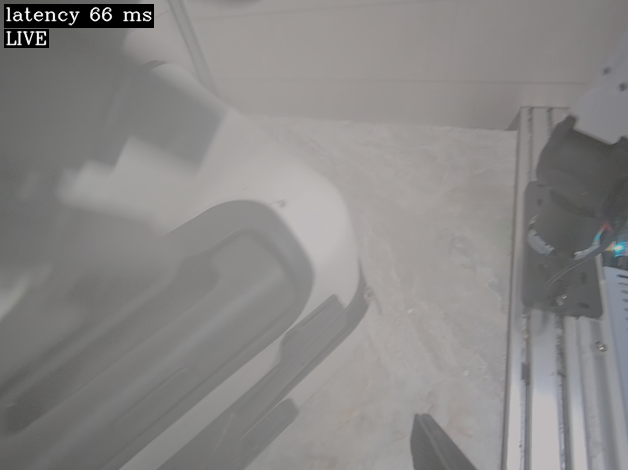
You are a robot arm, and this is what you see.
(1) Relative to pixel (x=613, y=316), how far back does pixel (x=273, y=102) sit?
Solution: 0.467 m
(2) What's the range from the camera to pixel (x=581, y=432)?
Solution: 0.246 m
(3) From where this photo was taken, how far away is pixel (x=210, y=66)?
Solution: 0.794 m
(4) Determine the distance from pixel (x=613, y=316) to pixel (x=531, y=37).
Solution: 0.419 m
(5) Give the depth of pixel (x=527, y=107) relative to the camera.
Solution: 0.537 m
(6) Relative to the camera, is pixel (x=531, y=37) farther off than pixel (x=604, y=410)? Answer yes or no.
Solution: yes
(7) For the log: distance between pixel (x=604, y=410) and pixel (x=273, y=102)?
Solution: 0.770 m
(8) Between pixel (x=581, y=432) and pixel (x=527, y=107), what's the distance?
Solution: 0.502 m
